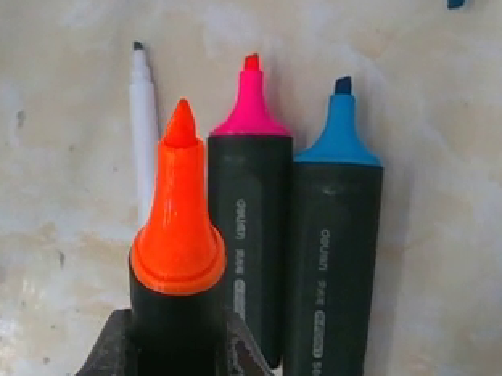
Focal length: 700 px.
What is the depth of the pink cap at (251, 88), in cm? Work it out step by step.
Physical span ≈ 2.6 cm
Opposite edges: (251, 55), (251, 135)
Apparent span = 135 − 55 = 80 px
Distance = focal length × physical span ÷ apparent span = 700 × 2.6 ÷ 80 = 22.8 cm
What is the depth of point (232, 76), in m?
0.23
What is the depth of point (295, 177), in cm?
21.2
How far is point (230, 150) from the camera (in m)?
0.22
